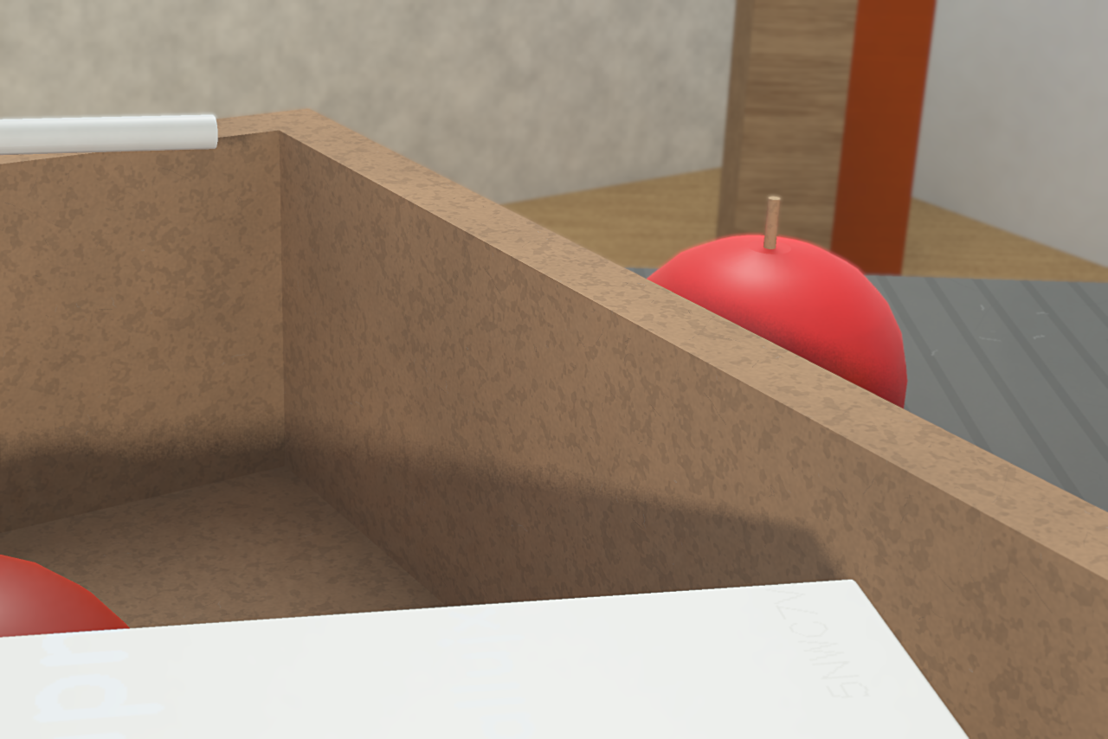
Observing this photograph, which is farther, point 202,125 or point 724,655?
point 202,125

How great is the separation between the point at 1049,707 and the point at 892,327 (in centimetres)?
15.4

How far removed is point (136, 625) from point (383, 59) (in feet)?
10.23

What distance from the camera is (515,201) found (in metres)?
3.65

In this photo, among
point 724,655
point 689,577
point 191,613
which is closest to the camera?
point 724,655

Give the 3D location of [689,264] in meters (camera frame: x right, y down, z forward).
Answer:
(0.027, -0.021, 0.341)

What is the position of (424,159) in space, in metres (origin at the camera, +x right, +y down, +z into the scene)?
(-0.261, -0.423, 3.475)

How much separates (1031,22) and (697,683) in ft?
11.47

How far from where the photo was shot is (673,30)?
3740 mm

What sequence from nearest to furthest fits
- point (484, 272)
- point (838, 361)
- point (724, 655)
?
point (724, 655) → point (484, 272) → point (838, 361)

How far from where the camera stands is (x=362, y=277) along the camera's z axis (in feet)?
1.03

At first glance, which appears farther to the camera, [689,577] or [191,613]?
[191,613]

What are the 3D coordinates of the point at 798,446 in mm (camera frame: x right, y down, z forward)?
(31, 10, 221)

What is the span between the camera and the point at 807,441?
0.22m

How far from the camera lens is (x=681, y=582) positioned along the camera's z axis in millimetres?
248

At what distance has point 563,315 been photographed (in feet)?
0.86

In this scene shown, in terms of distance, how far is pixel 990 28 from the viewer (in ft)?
11.62

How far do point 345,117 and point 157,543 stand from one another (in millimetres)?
3068

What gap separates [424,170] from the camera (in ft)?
1.02

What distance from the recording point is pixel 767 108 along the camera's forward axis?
99.11 inches

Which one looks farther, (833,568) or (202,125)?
(202,125)

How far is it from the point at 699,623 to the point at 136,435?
18.7cm

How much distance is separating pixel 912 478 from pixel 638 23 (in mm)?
3555
